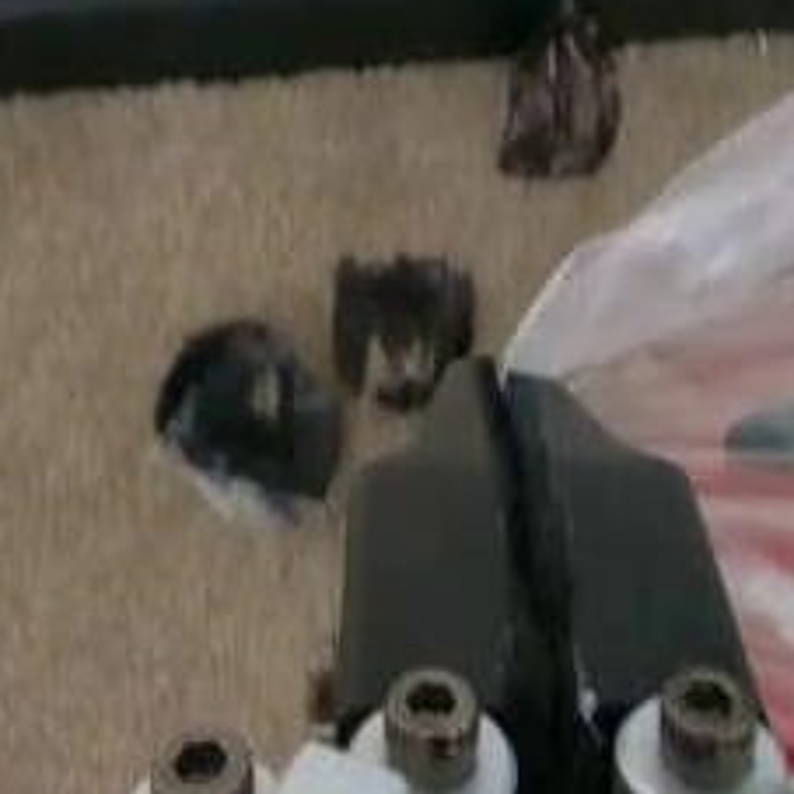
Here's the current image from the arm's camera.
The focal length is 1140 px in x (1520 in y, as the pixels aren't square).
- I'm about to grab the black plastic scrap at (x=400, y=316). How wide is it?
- I'd estimate 0.063m.
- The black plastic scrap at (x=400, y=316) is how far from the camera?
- Roughly 0.496m.
